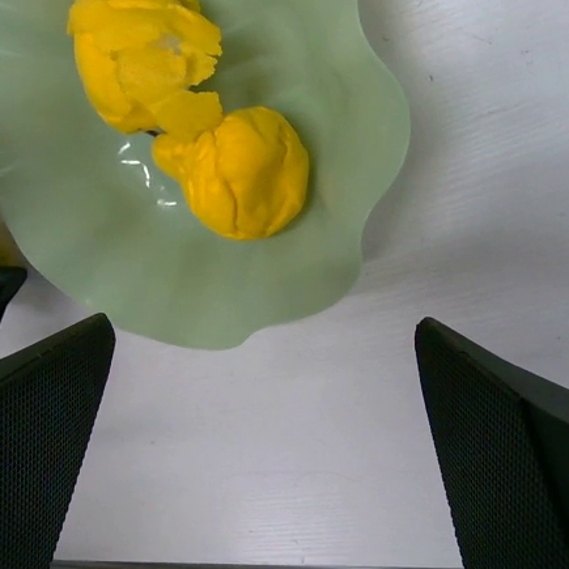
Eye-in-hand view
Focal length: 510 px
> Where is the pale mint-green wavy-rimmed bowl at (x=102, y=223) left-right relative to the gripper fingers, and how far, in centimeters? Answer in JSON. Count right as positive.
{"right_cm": -9.9}
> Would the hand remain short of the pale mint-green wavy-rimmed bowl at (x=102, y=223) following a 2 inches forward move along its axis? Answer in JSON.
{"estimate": true}
